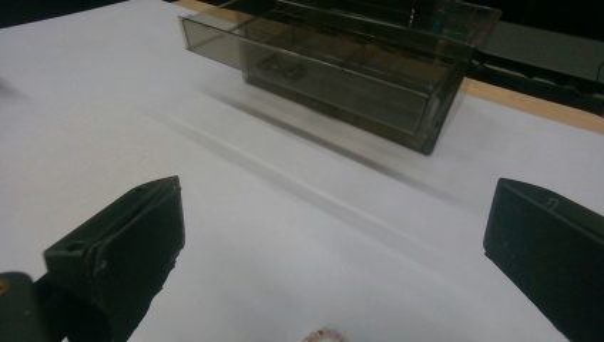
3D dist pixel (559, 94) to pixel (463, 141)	1.552 m
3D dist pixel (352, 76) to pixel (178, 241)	0.161 m
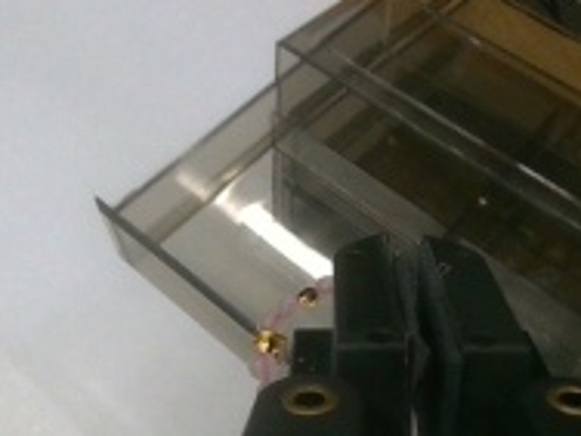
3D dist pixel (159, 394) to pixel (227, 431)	0.030 m
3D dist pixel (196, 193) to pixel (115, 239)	0.031 m
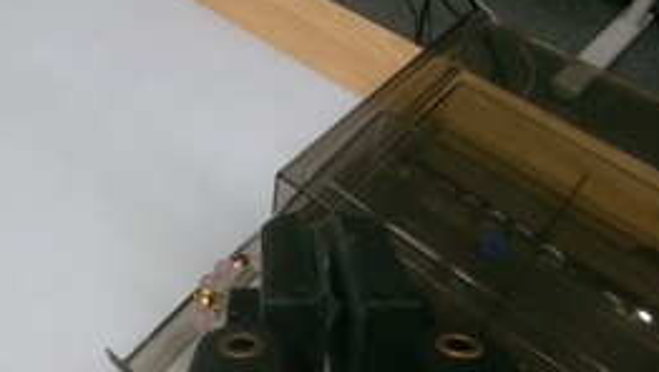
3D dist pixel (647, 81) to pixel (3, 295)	1.536 m
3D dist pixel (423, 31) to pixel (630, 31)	0.505 m
